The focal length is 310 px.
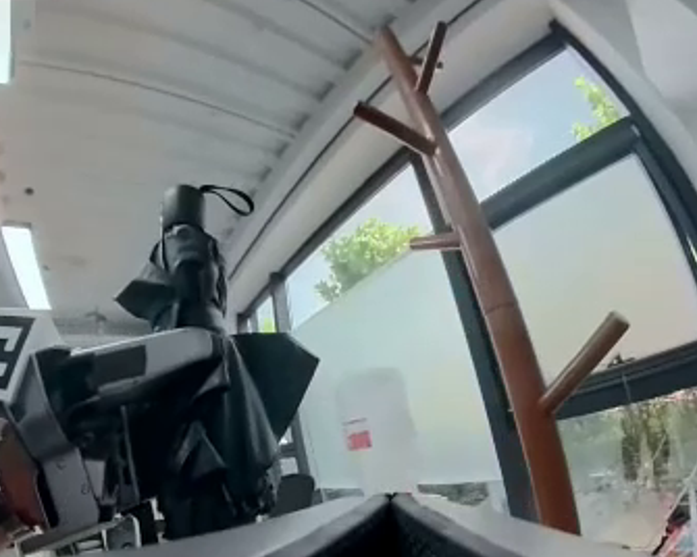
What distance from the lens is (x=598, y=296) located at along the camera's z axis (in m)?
0.977

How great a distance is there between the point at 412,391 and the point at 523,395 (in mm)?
1354

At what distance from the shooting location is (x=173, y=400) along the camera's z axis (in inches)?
7.15

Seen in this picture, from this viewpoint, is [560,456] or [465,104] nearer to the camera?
[560,456]

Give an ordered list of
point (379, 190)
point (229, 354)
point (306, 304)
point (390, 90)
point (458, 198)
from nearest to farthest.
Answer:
point (229, 354) < point (458, 198) < point (390, 90) < point (379, 190) < point (306, 304)

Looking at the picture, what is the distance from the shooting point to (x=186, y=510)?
6.18 inches

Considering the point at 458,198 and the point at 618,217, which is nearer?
the point at 458,198

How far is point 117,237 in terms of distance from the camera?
93.28 inches

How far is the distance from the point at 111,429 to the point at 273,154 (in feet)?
6.971

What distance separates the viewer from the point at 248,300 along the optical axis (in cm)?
314.6

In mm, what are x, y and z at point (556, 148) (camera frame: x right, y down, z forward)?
(850, -587, 1141)

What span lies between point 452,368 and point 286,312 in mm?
1619

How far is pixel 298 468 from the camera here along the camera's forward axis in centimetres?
209.0

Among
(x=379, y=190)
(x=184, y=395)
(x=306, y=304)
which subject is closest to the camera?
(x=184, y=395)

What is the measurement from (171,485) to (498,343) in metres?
0.266

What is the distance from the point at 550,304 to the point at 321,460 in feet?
5.912

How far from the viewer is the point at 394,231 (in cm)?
176.7

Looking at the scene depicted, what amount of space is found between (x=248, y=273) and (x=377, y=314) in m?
1.414

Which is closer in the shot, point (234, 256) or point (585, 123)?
point (585, 123)

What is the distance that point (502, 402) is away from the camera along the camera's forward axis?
1.034 meters

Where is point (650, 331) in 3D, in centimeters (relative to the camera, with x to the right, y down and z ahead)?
(108.6, 14.8, 82.1)

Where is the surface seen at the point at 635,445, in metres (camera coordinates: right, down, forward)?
(0.970, 0.538, 0.698)

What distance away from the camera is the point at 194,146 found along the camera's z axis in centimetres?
186.6
